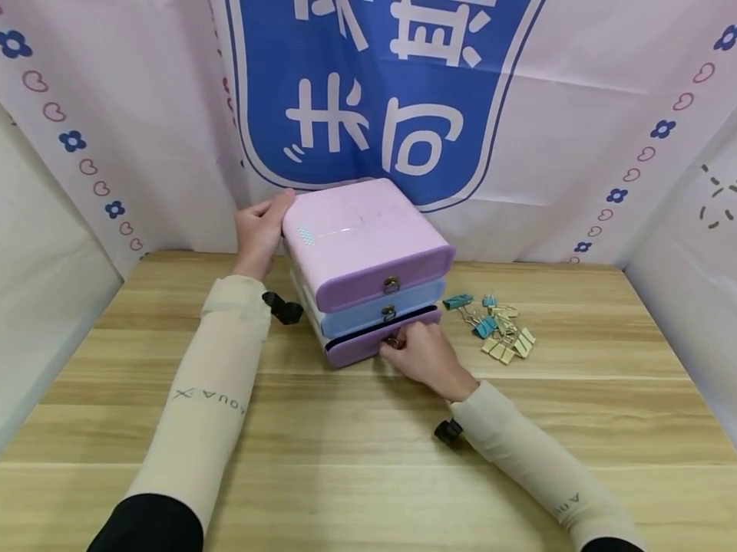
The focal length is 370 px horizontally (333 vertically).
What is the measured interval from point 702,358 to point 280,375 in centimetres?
69.1

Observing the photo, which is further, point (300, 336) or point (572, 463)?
point (300, 336)

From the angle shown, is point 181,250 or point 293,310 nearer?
point 293,310

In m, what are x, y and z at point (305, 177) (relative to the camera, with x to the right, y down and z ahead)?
(-0.103, -0.180, 0.620)

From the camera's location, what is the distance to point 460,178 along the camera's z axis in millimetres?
617

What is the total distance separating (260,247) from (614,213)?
656 millimetres

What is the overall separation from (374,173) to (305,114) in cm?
14.8

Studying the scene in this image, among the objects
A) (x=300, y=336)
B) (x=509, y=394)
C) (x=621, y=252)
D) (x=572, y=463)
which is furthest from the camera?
(x=621, y=252)

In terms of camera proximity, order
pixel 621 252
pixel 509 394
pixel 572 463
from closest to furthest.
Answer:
pixel 572 463, pixel 509 394, pixel 621 252

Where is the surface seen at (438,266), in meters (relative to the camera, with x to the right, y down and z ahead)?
(0.098, -0.015, 0.505)

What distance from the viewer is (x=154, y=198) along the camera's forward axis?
0.714 metres

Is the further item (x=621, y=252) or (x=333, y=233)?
(x=621, y=252)

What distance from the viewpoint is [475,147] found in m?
0.580

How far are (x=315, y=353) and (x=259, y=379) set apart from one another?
0.093 m

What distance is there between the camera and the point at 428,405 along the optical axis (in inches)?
21.65

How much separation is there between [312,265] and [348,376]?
0.764 ft

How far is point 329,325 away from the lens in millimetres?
504

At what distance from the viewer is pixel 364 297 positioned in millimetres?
489

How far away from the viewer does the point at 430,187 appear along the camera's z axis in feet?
2.031

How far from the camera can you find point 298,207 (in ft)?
1.738

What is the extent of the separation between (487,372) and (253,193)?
0.518 meters

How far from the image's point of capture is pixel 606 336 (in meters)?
0.641

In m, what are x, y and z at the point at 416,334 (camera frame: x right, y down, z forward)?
(0.067, 0.090, 0.507)
